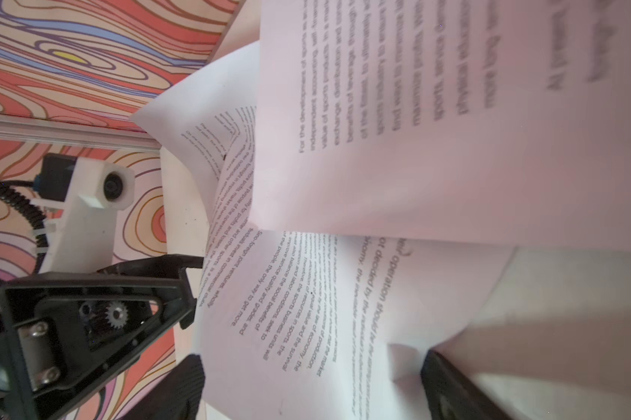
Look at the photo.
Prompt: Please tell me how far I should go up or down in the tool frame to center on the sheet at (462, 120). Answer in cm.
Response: Up 7.9 centimetres

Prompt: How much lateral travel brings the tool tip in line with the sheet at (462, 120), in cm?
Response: Right 5.1 centimetres

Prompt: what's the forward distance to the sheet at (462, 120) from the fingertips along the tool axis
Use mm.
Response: Approx. 26 millimetres

